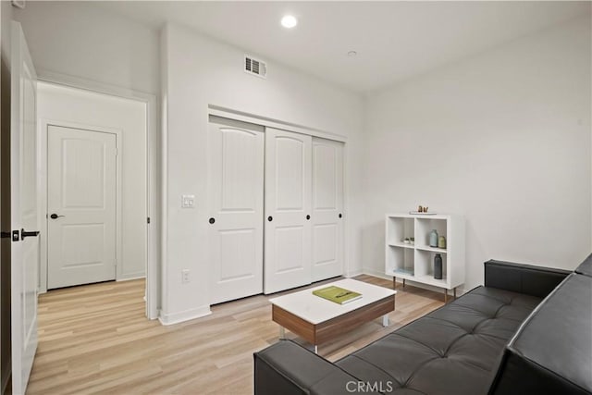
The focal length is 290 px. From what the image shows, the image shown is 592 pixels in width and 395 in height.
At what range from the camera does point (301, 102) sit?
3.72 m

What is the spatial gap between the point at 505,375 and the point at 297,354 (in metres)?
0.62

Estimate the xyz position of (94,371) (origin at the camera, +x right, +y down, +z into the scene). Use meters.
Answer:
(-1.31, 1.14, 1.93)

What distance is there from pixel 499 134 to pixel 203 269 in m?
3.38

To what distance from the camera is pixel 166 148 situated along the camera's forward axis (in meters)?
2.68

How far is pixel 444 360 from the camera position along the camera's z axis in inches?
52.4

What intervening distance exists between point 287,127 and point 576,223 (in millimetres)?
3016

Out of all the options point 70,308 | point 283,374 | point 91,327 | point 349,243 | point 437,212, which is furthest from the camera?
point 349,243

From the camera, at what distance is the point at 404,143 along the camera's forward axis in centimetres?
400

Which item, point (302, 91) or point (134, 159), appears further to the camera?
point (134, 159)

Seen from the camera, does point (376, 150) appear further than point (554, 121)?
Yes

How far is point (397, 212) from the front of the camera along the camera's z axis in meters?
4.06

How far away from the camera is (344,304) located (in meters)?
2.24

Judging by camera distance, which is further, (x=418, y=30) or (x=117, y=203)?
(x=117, y=203)

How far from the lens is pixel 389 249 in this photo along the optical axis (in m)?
3.78

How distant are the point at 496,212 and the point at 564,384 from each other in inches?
122

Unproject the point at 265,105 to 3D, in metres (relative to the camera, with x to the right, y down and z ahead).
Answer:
(-0.34, -1.04, 3.36)

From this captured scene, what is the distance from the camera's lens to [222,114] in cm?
308

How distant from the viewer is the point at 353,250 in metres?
4.40

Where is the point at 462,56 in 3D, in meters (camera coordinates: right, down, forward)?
(1.90, -1.60, 3.36)

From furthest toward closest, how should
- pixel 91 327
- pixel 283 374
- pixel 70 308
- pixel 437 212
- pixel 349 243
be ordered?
pixel 349 243, pixel 437 212, pixel 70 308, pixel 91 327, pixel 283 374

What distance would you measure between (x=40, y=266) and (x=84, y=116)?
2.02 metres

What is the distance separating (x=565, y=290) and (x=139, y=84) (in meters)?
3.24
